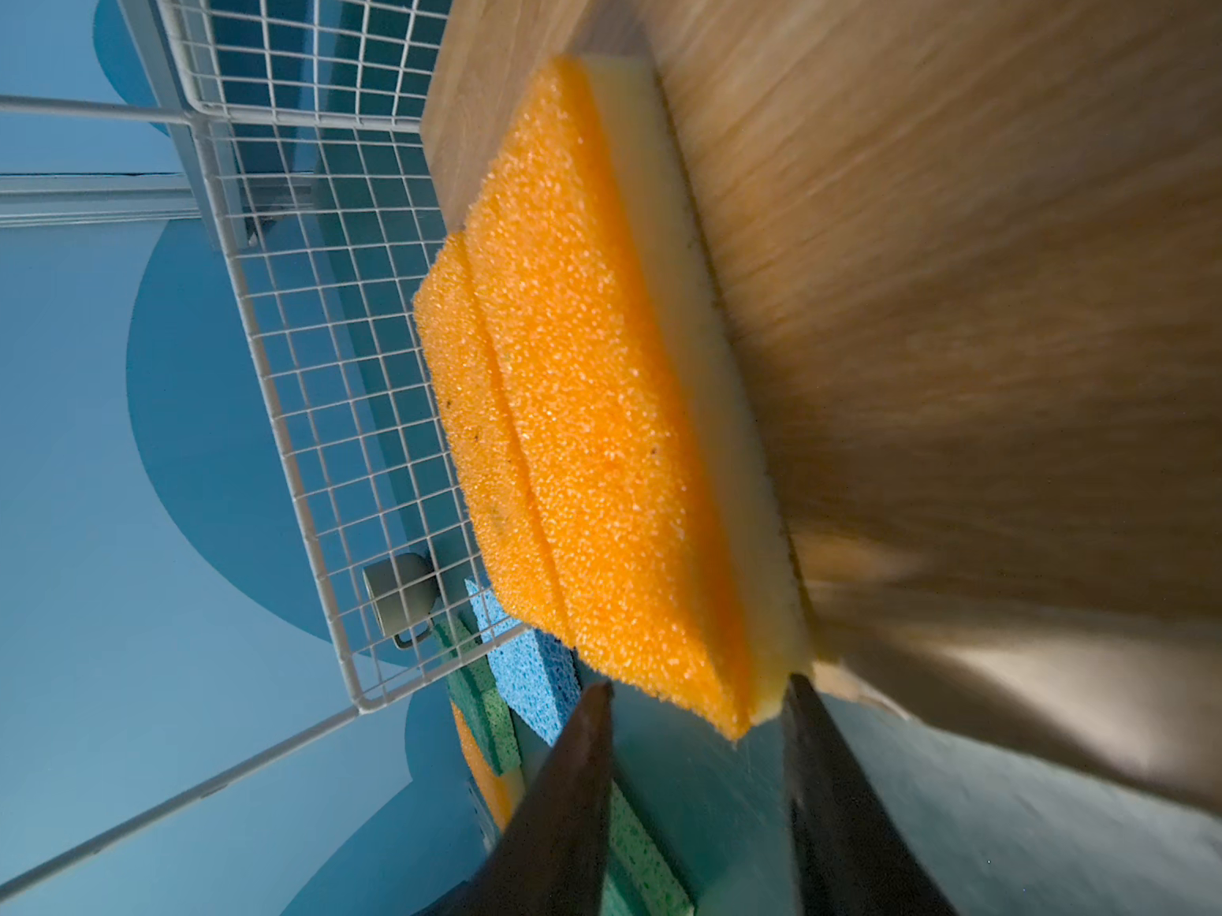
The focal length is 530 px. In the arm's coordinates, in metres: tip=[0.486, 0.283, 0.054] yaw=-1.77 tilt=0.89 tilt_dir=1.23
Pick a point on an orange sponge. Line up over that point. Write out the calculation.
Orange sponge: at (637, 460)
Going straight down, the gripper lands at: (704, 708)
Offset right in the image ≈ -0.018 m
Offset up in the image ≈ 0.040 m
Image right, in the arm's axes = (cos(yaw), sin(yaw)) = (cos(-1.77), sin(-1.77)) = (-0.198, -0.980)
Image up, in the arm's axes = (-sin(yaw), cos(yaw)) = (0.980, -0.198)
Move = offset right · image right + offset up · image up = -0.018 · (-0.198, -0.980) + 0.040 · (0.980, -0.198) = (0.043, 0.010) m
Goal = tip + move = (0.486, 0.283) + (0.043, 0.010) = (0.529, 0.293) m
Distance to move = √(0.043² + 0.010²) = 0.044 m
Lined up before moving (within 0.02 m)? 0.044 ≥ 0.02, so no
